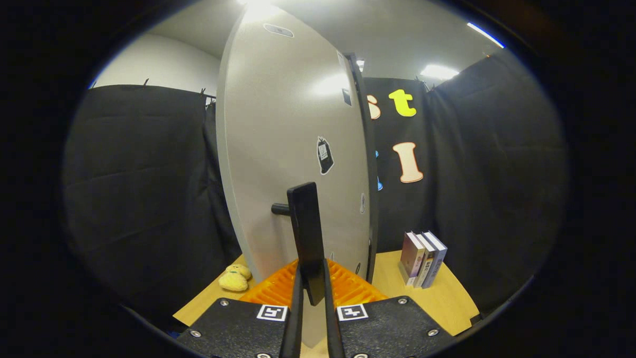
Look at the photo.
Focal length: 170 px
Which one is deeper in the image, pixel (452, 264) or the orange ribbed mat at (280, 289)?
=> Pixel (452, 264).
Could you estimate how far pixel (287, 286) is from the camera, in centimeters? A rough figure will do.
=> Approximately 10 cm.
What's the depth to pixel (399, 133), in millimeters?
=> Approximately 1193 mm.
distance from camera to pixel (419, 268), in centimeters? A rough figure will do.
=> Approximately 49 cm.
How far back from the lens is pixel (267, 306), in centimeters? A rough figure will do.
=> Approximately 6 cm.
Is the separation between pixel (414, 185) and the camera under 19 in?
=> Nope.
